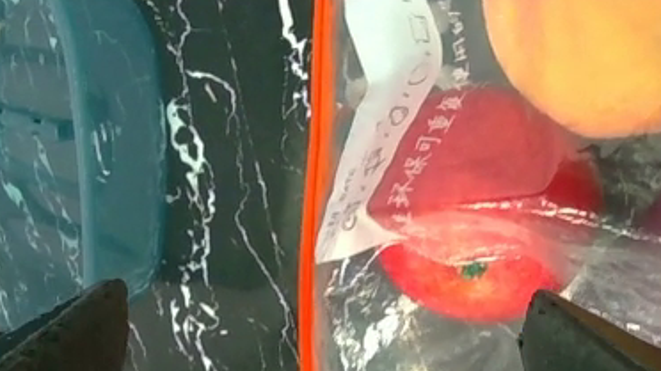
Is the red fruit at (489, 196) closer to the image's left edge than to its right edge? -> no
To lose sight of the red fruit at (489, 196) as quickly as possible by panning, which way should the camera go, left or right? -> left
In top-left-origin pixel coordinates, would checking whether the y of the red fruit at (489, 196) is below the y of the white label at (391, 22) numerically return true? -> no
